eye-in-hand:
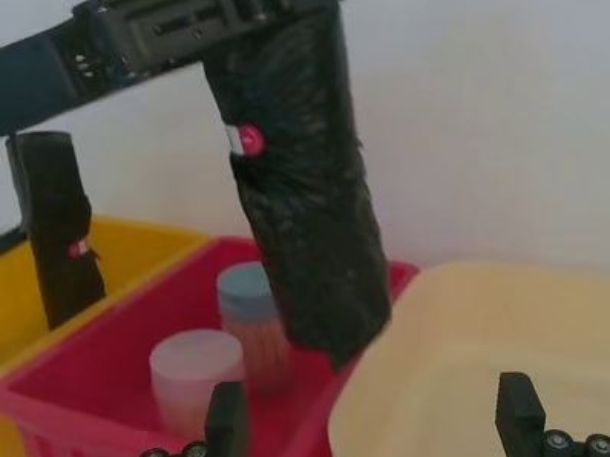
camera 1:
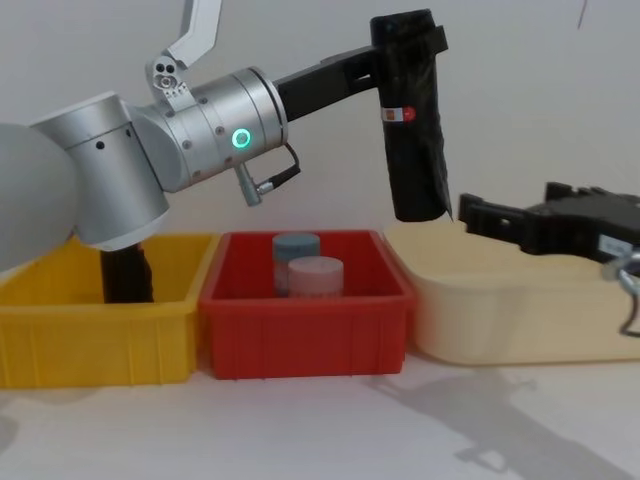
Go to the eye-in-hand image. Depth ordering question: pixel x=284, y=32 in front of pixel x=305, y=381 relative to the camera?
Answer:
Yes.
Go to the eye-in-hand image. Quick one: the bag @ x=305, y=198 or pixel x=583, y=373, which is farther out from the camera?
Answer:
Pixel x=583, y=373.
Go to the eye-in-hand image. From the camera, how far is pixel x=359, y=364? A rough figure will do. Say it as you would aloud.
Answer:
Thirty-two centimetres.
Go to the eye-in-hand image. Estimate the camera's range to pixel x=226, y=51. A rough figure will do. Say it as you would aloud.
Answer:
Twenty centimetres.
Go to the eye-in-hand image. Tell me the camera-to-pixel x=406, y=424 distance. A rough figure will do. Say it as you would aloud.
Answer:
Thirty-nine centimetres.
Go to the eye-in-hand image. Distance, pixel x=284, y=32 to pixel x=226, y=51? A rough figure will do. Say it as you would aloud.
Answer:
Two centimetres.
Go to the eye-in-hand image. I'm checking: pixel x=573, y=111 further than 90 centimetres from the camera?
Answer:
No.
